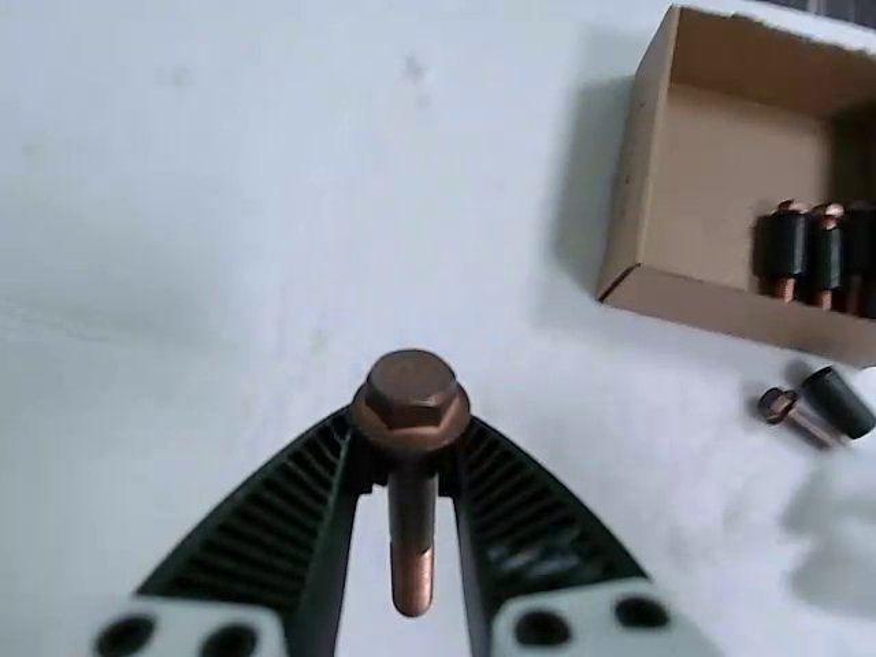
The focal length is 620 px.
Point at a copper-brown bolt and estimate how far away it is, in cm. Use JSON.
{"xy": [408, 409], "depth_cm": 11.3}
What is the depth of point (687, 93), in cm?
37.2
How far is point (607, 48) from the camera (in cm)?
38.2
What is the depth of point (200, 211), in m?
0.333
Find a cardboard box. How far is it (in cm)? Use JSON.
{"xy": [753, 115], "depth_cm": 37.0}
